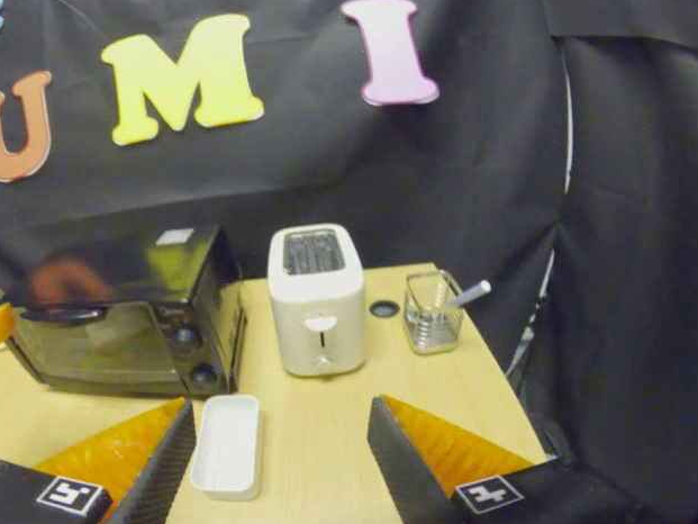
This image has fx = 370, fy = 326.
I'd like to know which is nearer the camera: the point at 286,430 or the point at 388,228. the point at 286,430
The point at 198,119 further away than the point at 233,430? yes
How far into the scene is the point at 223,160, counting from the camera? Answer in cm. 72.2 centimetres
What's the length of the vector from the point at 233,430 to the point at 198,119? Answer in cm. 68.6 centimetres
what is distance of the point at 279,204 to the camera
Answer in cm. 77.9 centimetres
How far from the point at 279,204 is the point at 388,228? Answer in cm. 25.5 centimetres
